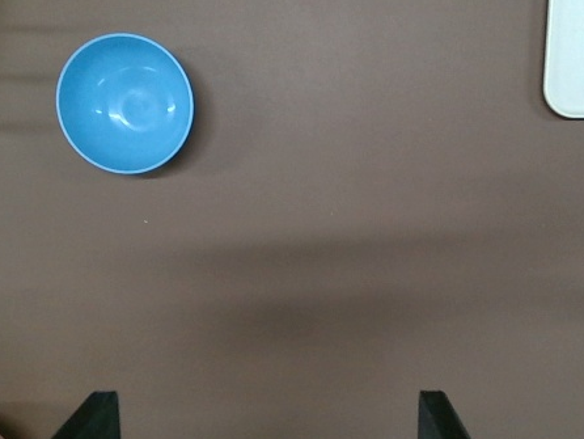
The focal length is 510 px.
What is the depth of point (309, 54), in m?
0.53
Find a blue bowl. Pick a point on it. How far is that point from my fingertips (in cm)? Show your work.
Where the fingertips would meet: at (270, 402), depth ≈ 16.4 cm
Blue bowl: at (125, 98), depth ≈ 52.5 cm
Forward = object depth − fingertip depth = 52.5 − 16.4 = 36.1 cm
Right of the fingertips ≈ -17.4 cm
Down from the fingertips ≈ -17.8 cm
Straight-line distance = √(forward² + right² + down²) = √(36.1² + (-17.4)² + (-17.8)²) = 43.8 cm
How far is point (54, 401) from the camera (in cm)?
58.7
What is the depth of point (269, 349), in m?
0.57
